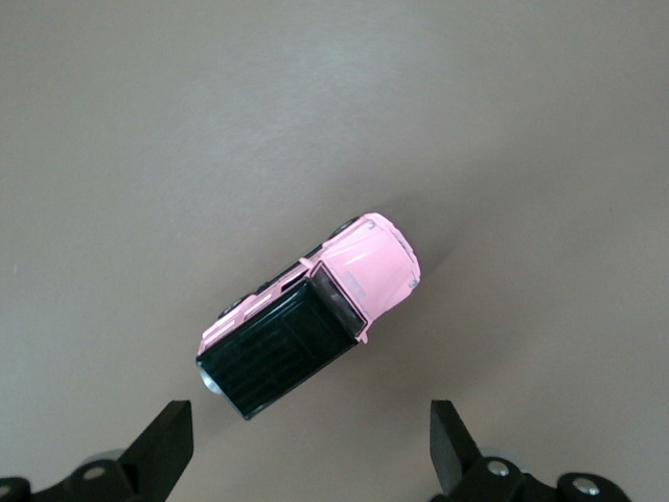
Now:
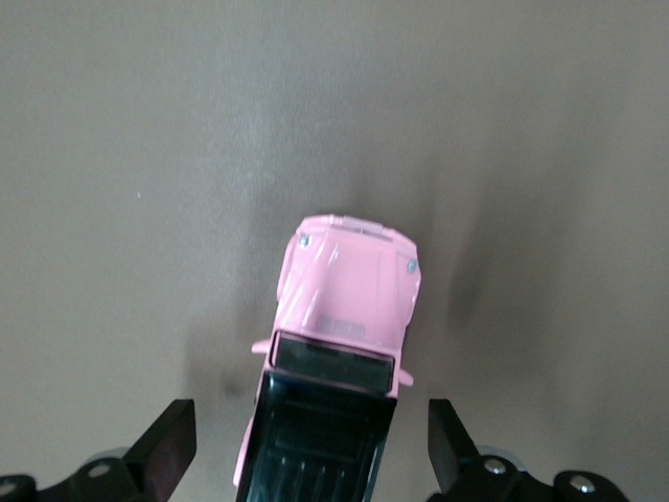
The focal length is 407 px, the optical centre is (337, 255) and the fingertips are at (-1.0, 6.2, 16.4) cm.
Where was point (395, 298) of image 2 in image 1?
[391, 294]
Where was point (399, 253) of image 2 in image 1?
[412, 272]
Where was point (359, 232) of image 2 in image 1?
[400, 244]
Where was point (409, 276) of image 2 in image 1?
[407, 288]
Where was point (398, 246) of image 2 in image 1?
[414, 268]
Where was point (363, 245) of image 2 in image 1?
[398, 253]
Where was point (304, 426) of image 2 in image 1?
[302, 320]
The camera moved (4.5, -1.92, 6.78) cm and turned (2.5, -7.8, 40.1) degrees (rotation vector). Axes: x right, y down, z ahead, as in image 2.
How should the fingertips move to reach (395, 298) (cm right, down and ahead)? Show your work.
In image 1: (391, 294)
Lens distortion: small
Corrected for the turn = (391, 294) rotated by (-2.5, 7.8, -40.1) degrees = (464, 247)
Shift in x = 464 − 395 = 69 px
Pixels from centre = 464 − 337 = 127 px
Depth = (focal length × move right − pixels from centre × move ahead) / shift = (407 × 4.5 − 127 × 6.78) / 69 = (1831.5 − 861.06) / 69 = 970.44 / 69 = 14.1 cm
Right of the camera = (x − centre x) × depth / focal length = (395 − 337) × 14.1 / 407 = 2.0 cm
Down from the camera = (y − centre y) × depth / focal length = (298 − 255) × 14.1 / 407 = 1.5 cm
From the fingertips = (right, down, depth) − fingertips = (2.0, 1.5, 14.1) − (-1.0, 6.2, 16.4) = (3.0, -4.7, -2.3) cm
Between the fingers? no
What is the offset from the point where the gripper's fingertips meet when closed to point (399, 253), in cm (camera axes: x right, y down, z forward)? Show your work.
In image 1: (412, 272)
Lens distortion: small
Corrected for the turn = (412, 272) rotated by (-2.5, 7.8, -40.1) degrees = (466, 216)
Shift in x = 466 − 399 = 67 px
Pixels from centre = 466 − 337 = 129 px
Depth = (focal length × move right − pixels from centre × move ahead) / shift = (407 × 4.5 − 129 × 6.78) / 67 = (1831.5 − 874.62) / 67 = 956.88 / 67 = 14.3 cm
Right of the camera = (x − centre x) × depth / focal length = (399 − 337) × 14.3 / 407 = 2.2 cm
Down from the camera = (y − centre y) × depth / focal length = (253 − 255) × 14.3 / 407 = -0.1 cm
From the fingertips = (right, down, depth) − fingertips = (2.2, -0.1, 14.3) − (-1.0, 6.2, 16.4) = (3.2, -6.3, -2.1) cm
Between the fingers? no
